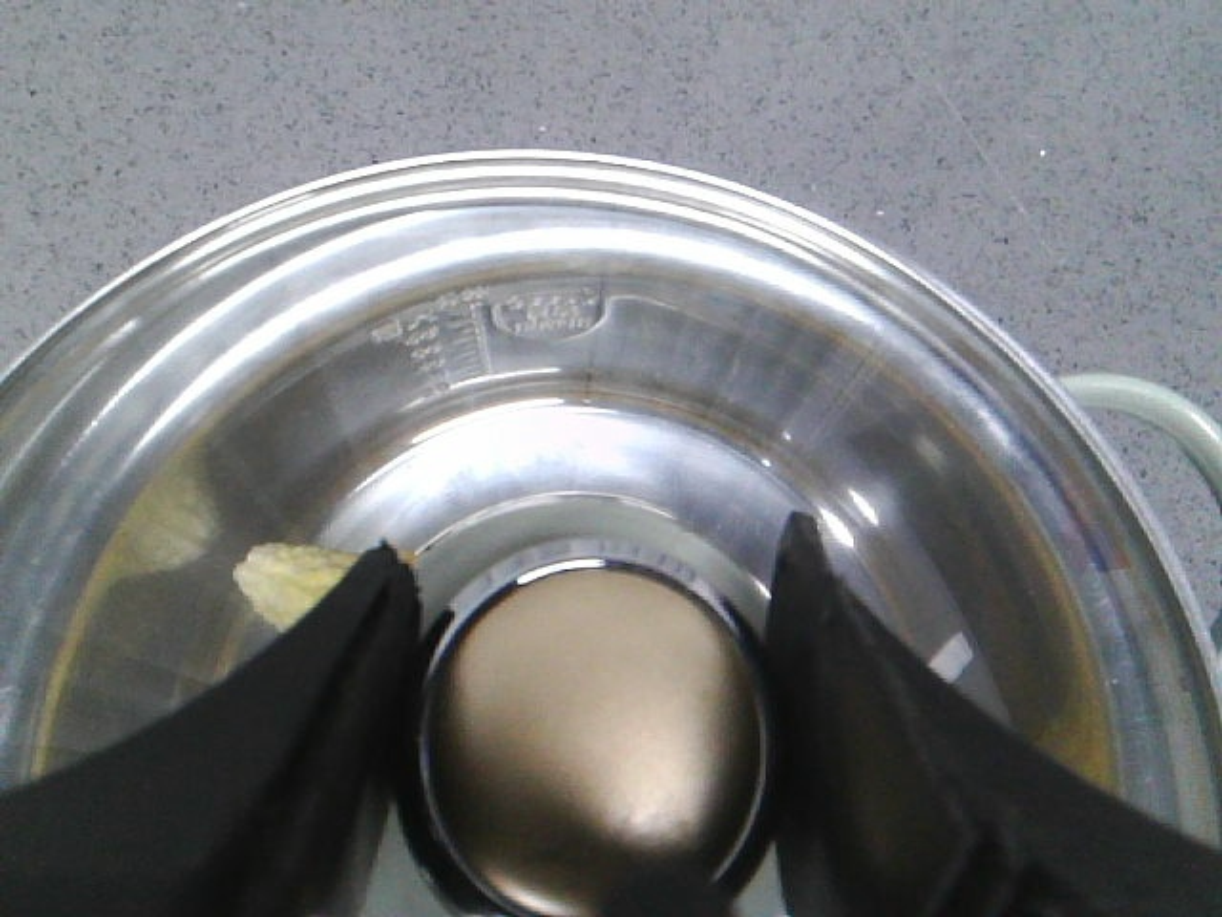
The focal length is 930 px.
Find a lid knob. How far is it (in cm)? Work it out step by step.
Position in the image: (596, 734)
Edges: (426, 792), (760, 685)
Apparent size = √((760 - 426)² + (792 - 685)²) = 351 px
True size ≈ 3.8 cm
Distance = focal length · true size / apparent size = 930 · 3.8 / 351 = 10.1 cm
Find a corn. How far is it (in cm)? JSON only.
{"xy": [296, 579], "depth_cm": 22.9}
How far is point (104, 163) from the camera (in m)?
0.346
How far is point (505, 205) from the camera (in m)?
0.200
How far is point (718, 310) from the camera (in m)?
0.216
